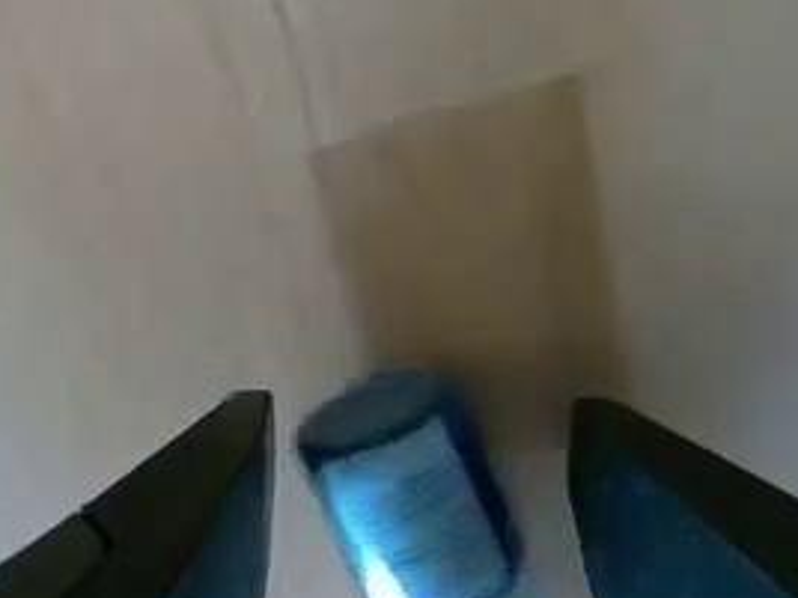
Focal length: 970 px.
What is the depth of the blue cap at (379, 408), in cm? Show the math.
Real size: about 1.7 cm
Opposite edges: (299, 448), (438, 379)
Size in the image = sqrt((438 - 299)^2 + (448 - 379)^2) = 155 px
Distance from the camera = focal length * real size / size in the image = 970 * 1.7 / 155 = 10.6 cm
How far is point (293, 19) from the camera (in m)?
0.103
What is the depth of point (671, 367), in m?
0.108
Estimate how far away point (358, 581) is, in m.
0.107
